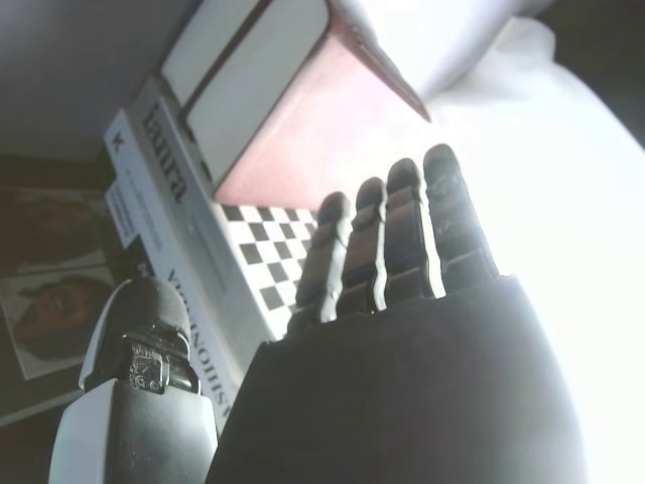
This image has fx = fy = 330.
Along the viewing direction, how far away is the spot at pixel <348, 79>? Around 17.1 centimeters.
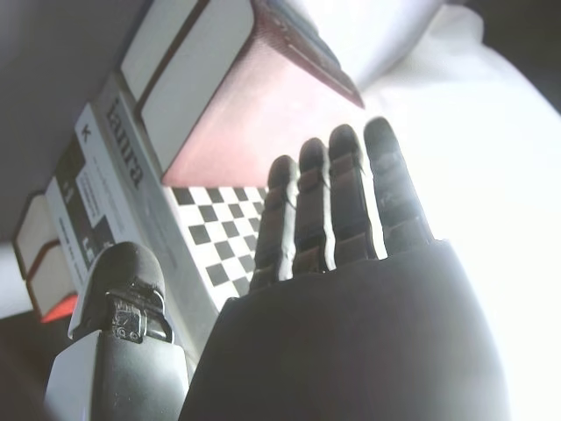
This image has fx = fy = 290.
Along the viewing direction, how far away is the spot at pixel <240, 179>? Around 24.1 centimeters.
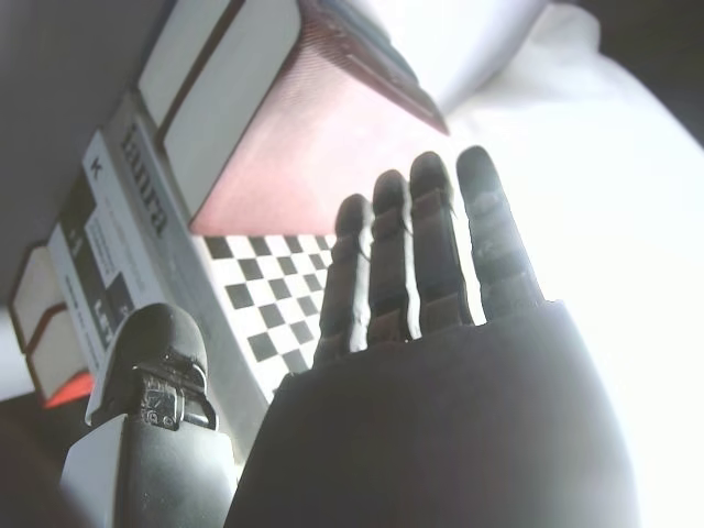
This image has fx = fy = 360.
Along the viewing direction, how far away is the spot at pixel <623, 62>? Around 34.2 centimeters.
